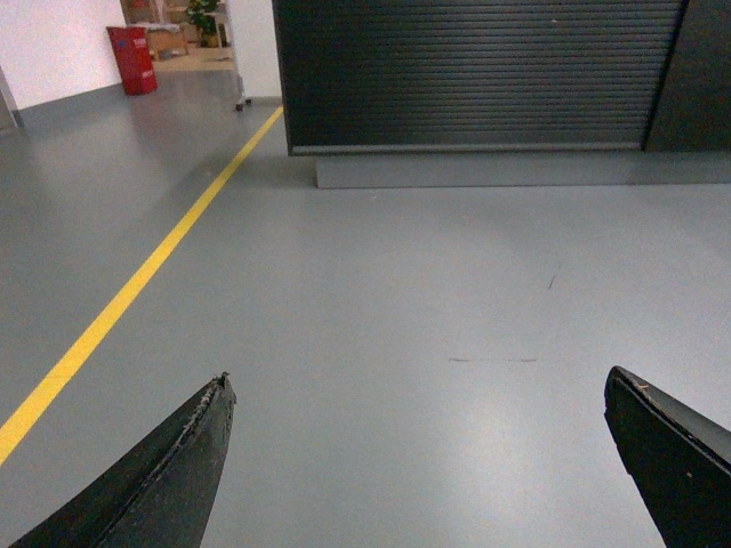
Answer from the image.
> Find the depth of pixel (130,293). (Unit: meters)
1.212 m
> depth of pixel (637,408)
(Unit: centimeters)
8.7 cm
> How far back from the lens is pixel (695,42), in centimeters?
153.1 cm
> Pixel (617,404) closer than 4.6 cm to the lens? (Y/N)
N
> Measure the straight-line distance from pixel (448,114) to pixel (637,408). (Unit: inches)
67.4 in
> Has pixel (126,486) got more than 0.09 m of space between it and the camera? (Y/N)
N
